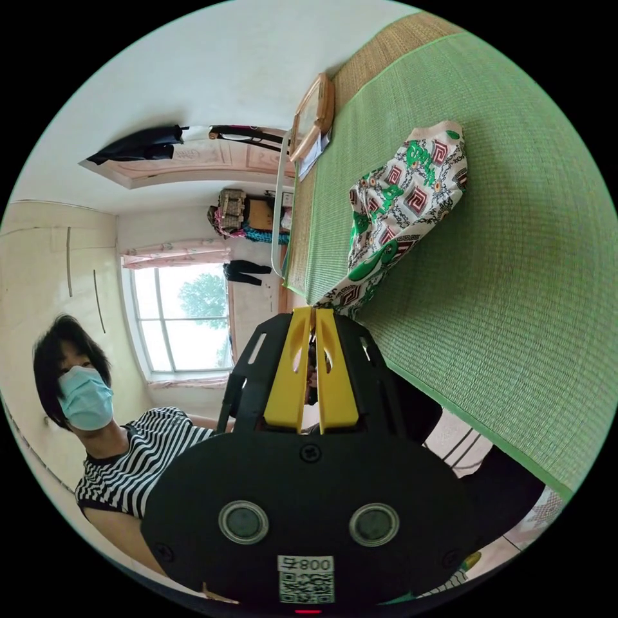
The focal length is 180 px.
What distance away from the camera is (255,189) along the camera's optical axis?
71.65 inches

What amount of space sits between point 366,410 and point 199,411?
4612mm

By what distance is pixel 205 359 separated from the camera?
10.877 feet

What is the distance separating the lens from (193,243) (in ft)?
7.645

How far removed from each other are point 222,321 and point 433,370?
11.577 ft

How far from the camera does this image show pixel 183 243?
2279 mm

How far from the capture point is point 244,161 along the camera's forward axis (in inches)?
51.25

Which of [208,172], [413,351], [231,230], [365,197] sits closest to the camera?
[413,351]

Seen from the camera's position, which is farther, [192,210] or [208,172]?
[192,210]

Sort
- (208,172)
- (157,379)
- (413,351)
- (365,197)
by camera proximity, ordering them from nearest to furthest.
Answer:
1. (413,351)
2. (365,197)
3. (208,172)
4. (157,379)

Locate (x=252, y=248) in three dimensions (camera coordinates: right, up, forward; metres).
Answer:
(-0.948, 1.066, 2.749)

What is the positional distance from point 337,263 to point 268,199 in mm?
2122

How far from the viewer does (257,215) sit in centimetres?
208.0

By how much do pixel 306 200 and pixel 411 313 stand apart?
69.2 cm

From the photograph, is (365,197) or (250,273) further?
(250,273)

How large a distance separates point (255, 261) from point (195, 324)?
1686mm

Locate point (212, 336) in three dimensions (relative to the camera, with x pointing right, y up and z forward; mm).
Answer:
(-1937, -430, 3226)

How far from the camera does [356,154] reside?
367 mm

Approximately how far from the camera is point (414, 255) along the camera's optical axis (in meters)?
0.257

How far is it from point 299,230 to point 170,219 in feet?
8.868

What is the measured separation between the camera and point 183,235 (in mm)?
2245

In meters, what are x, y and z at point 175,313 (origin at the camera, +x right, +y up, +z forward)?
(-2.549, 0.022, 2.846)
